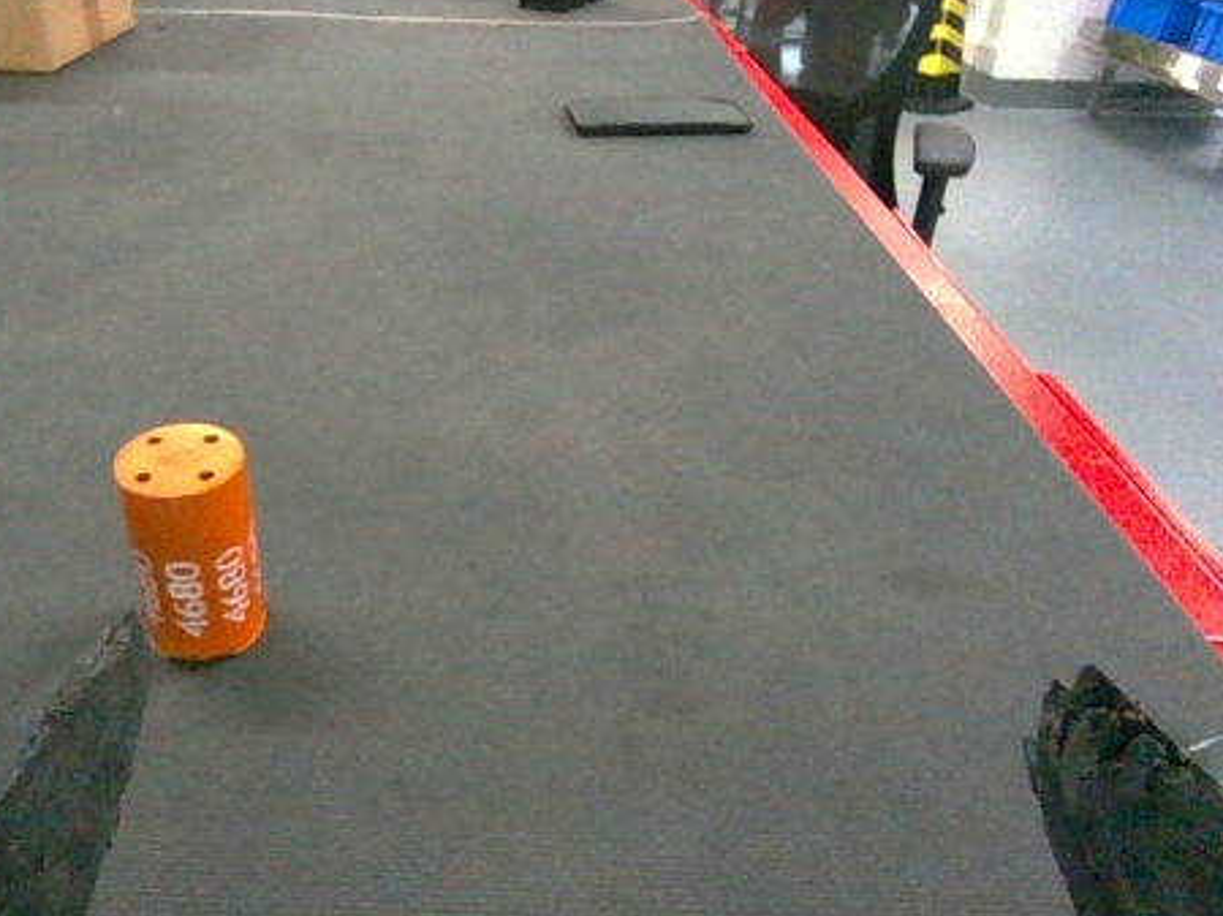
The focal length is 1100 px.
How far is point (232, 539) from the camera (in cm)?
38.2
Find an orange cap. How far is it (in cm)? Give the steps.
Location: (191, 542)
Edges: (173, 426), (209, 662)
Apparent span = sqrt((209 - 173)^2 + (662 - 426)^2) = 239 px
Real span: about 8.8 cm
Depth = focal length * real span / apparent span = 1100 * 8.8 / 239 = 40.5 cm
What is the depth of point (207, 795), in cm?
35.7
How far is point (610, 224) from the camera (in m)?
0.820
